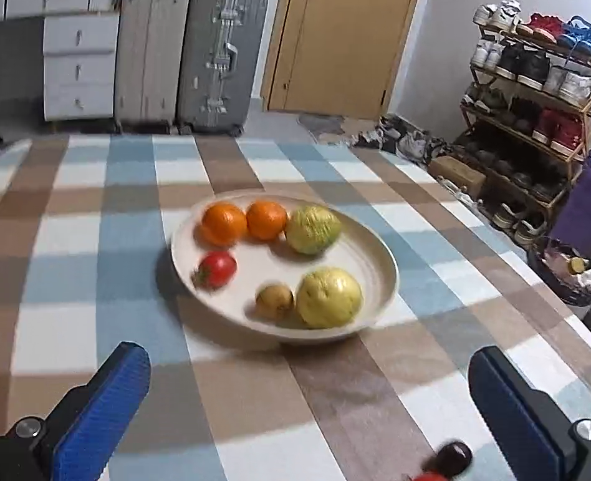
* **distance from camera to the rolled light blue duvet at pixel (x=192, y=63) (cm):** Not found
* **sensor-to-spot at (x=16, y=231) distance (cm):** 35.6
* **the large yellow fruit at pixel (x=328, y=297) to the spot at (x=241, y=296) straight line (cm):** 9.0
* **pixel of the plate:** (x=381, y=269)
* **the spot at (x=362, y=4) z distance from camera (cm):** 257.8
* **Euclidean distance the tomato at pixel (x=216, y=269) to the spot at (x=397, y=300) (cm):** 19.1
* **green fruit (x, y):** (x=314, y=229)
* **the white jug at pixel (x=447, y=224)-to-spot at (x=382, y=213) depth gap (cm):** White jug not found
